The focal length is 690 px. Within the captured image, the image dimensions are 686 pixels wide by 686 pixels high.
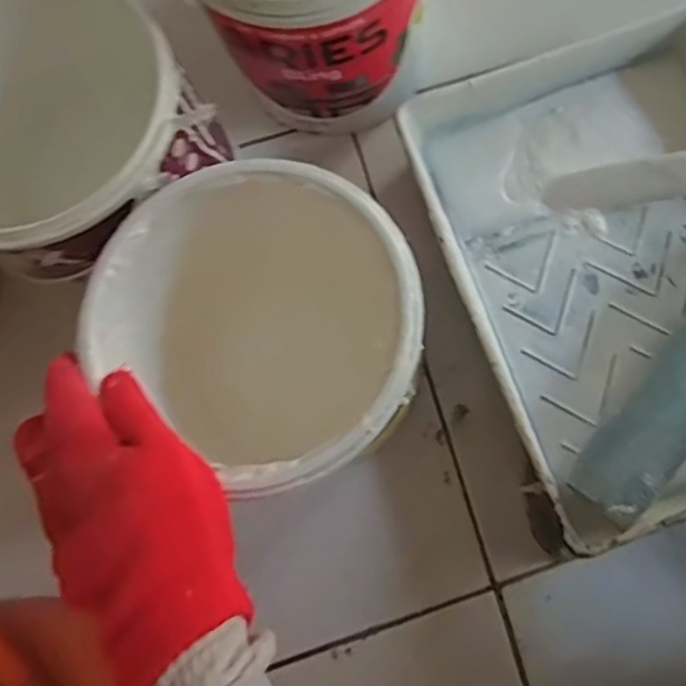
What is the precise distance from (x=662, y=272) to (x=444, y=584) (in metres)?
0.287

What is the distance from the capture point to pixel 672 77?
555mm

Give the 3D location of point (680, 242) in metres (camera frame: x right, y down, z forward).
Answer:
(0.269, -0.079, 0.512)

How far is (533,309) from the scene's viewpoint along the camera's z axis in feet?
1.707

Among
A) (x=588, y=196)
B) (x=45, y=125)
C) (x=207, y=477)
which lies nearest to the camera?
(x=207, y=477)

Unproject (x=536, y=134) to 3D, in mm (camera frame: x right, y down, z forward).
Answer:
(164, -177, 548)

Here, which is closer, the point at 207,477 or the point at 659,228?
the point at 207,477

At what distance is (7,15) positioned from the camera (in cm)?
46.9

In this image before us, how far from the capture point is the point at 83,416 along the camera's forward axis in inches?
14.31

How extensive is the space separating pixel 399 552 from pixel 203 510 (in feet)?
0.778

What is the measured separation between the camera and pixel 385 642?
538 millimetres

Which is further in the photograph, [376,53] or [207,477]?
[376,53]

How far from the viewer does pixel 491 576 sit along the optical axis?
0.532 m

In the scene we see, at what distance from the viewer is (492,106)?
541 millimetres

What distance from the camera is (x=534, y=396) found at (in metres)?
0.508

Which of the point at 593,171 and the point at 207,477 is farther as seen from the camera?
the point at 593,171

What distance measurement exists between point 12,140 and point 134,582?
1.432 ft

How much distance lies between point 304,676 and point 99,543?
0.825 ft

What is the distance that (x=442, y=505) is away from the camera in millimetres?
544

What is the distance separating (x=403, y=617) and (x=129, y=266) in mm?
320

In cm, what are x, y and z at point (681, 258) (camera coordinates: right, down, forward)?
(26.6, -6.5, 50.8)

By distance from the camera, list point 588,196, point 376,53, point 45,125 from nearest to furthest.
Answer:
point 376,53, point 588,196, point 45,125

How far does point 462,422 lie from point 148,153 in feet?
0.997
